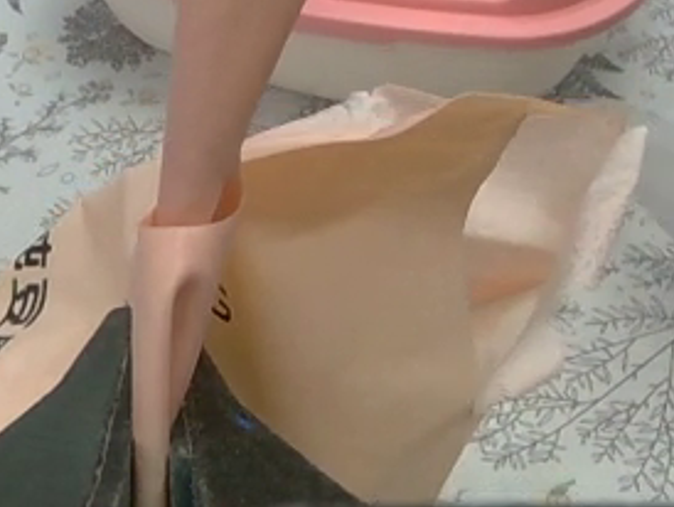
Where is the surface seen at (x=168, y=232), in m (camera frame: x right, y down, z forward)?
(-0.018, -0.002, 0.099)

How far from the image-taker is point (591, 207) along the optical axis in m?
0.227

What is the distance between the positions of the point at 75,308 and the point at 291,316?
32 millimetres

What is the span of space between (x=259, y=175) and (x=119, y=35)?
396 mm

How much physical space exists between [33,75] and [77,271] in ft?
1.207

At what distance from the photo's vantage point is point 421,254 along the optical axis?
0.152 meters

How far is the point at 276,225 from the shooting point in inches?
5.36

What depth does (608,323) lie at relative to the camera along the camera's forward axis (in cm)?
40.8

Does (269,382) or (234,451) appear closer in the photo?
(234,451)

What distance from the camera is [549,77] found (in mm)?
436

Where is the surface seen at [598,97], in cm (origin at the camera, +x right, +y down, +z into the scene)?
(12.1, -7.4, 47.9)

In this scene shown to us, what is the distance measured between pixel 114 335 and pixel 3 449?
1.59 inches

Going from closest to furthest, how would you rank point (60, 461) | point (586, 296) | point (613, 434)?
point (60, 461)
point (613, 434)
point (586, 296)

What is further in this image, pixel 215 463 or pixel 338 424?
pixel 338 424

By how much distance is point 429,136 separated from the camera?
0.465 feet

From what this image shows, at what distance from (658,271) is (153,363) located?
1.164ft

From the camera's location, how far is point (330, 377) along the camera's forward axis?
0.488 ft

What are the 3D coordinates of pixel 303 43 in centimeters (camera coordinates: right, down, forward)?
(-1.5, -9.0, 41.6)

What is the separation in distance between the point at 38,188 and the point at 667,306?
10.83 inches

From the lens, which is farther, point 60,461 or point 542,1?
point 542,1

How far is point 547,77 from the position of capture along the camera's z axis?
0.437 meters

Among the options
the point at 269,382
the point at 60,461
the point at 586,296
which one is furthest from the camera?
the point at 586,296

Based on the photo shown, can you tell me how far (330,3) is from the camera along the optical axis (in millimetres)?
392
